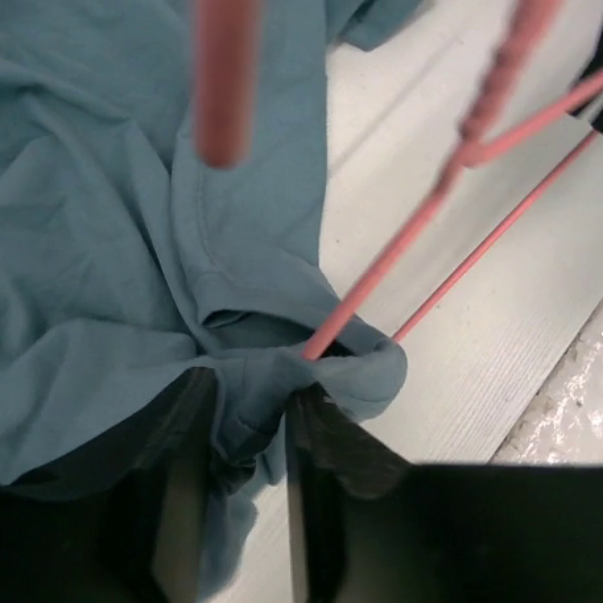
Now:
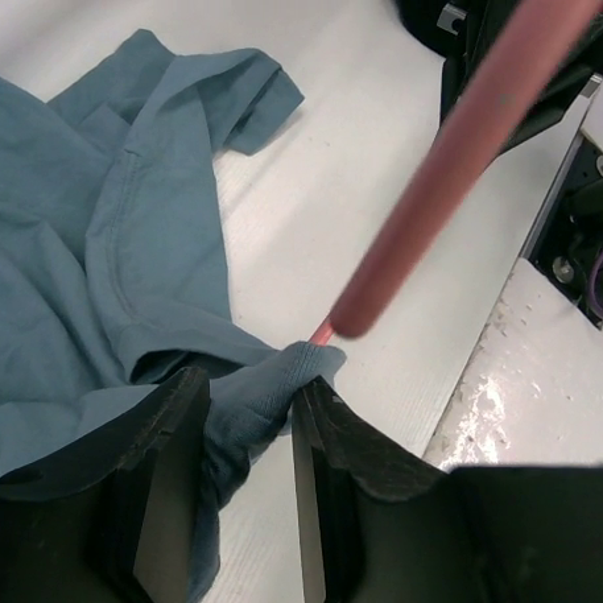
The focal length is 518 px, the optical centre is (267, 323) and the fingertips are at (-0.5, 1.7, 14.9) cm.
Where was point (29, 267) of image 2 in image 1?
[113, 169]
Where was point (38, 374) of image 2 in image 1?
[116, 289]
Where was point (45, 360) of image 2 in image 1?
[123, 277]
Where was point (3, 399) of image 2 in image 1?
[79, 310]
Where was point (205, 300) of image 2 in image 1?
[293, 237]
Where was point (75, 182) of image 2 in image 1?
[168, 70]
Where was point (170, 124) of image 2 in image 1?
[283, 5]
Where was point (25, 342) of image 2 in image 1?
[104, 253]
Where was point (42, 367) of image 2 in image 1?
[120, 283]
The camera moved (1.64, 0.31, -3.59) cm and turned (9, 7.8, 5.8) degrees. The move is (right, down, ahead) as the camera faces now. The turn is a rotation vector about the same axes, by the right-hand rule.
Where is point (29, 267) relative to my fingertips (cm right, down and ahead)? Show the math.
In image 1: (113, 169)
Lens distortion: small
Corrected for the turn = (113, 169) rotated by (-9, -7.8, -5.8) degrees = (28, 269)
Shift in y = 269 - 267 = 2 px, too small to triangulate
Depth by eye ≈ 31.5 cm
Right of the camera ≈ -14.6 cm
Down from the camera ≈ -3.5 cm
Offset = (right, down, depth) - fingertips = (-14.6, -3.5, 31.5) - (-0.5, 1.7, 14.9) = (-14.1, -5.2, 16.6) cm
If I closed now, would that point be between the fingertips? no
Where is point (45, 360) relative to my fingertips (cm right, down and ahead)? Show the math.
In image 1: (123, 277)
Lens distortion: too large to triangulate
Depth by eye ≈ 30.7 cm
Right of the camera = (x - centre x) × depth / focal length = (45 - 267) × 30.7 / 518 = -13.2 cm
Down from the camera = (y - centre y) × depth / focal length = (360 - 323) × 30.7 / 518 = 2.2 cm
Offset = (right, down, depth) - fingertips = (-13.2, 2.2, 30.7) - (-0.5, 1.7, 14.9) = (-12.7, 0.5, 15.8) cm
If I closed now, would that point be between the fingertips? no
